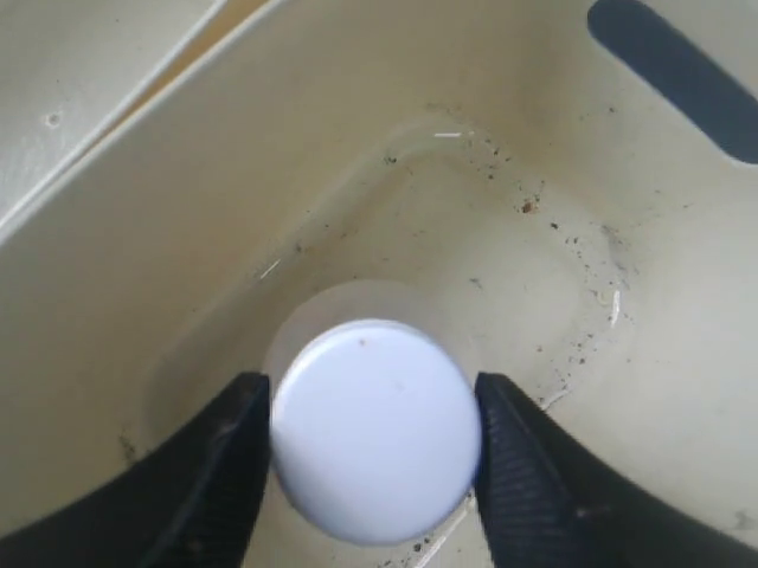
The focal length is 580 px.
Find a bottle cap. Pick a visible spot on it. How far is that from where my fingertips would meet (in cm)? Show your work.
Where the fingertips would meet: pixel (374, 415), depth ~ 12.0 cm
Bottle cap: pixel (377, 427), depth ~ 10.2 cm
Ahead = object depth - fingertip depth = 10.2 - 12.0 = -1.8 cm
Right of the fingertips ~ 0.1 cm
Down from the fingertips ~ -0.3 cm
Straight-line distance = sqrt(ahead**2 + right**2 + down**2) = sqrt((-1.8)**2 + 0.1**2 + (-0.3)**2) = 1.8 cm
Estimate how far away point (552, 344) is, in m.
0.270
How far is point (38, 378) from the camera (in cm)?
15.9
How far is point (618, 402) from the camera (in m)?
0.237
